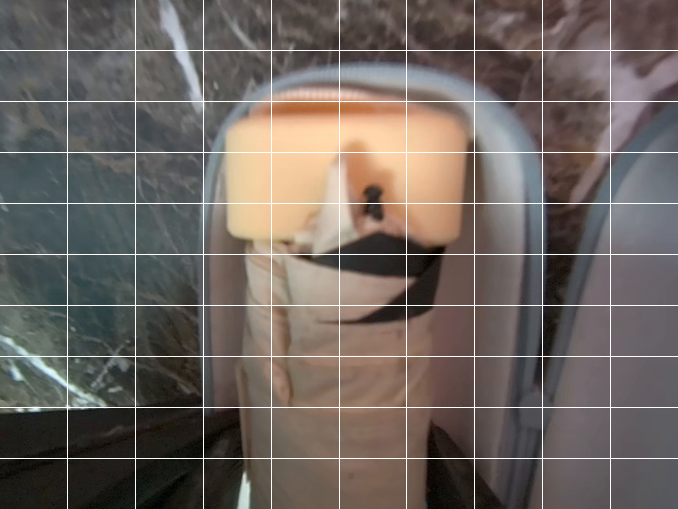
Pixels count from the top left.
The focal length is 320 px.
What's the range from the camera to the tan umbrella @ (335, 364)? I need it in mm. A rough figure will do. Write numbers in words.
Sixty-three millimetres
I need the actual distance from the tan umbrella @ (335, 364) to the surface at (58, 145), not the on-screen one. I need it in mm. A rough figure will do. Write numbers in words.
One hundred thirty-six millimetres
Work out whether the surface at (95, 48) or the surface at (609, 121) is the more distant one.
The surface at (95, 48)
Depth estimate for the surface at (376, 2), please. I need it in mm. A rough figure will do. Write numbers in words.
Eighty-six millimetres
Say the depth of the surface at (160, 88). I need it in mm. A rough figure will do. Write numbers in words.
One hundred six millimetres
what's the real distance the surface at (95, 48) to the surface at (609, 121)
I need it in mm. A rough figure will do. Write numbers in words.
One hundred fifty-six millimetres
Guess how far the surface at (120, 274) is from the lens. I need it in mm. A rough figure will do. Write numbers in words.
One hundred twenty-three millimetres
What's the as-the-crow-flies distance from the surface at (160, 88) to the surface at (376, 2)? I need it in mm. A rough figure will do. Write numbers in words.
Seventy-three millimetres
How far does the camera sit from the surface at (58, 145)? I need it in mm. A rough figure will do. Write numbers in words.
One hundred twenty-one millimetres
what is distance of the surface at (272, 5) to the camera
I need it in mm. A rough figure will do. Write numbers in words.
Ninety-two millimetres
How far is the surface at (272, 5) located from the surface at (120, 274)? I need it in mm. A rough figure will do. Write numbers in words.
One hundred five millimetres
